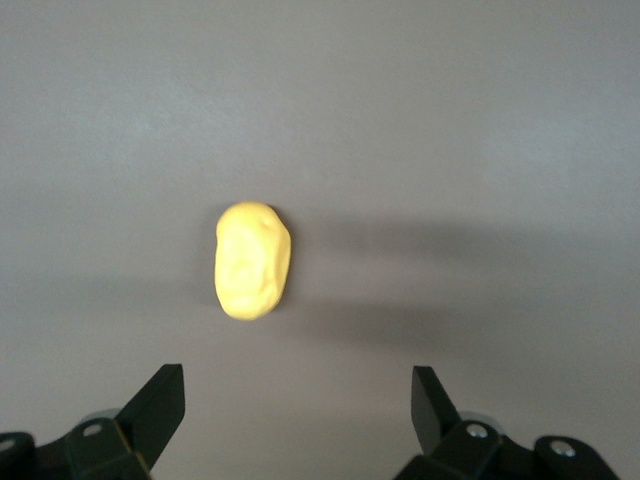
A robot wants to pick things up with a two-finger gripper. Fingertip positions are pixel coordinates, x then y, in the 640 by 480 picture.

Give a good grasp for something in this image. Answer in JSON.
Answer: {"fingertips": [[210, 257], [302, 258]]}

